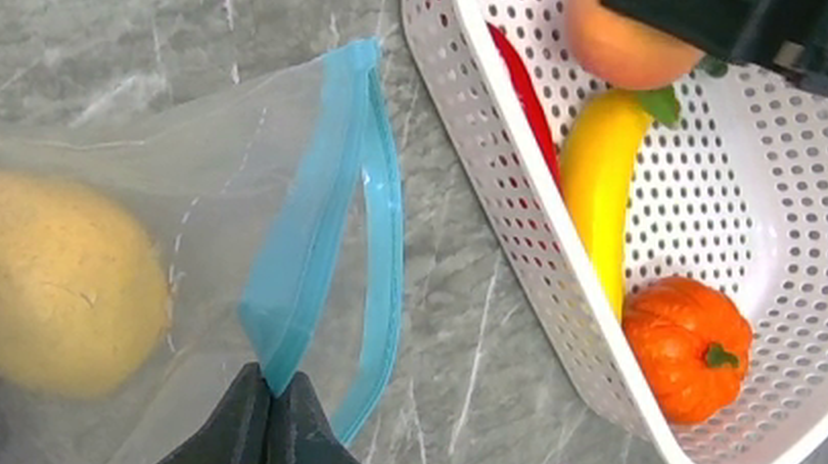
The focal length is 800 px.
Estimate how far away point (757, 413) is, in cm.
45.1
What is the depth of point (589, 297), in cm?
35.5
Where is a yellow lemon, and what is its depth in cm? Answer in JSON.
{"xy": [60, 283], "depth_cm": 26.9}
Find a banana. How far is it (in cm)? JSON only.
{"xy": [602, 184], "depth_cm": 41.6}
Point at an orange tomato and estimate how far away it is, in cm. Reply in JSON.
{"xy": [683, 348], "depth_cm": 42.8}
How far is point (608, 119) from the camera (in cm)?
42.1
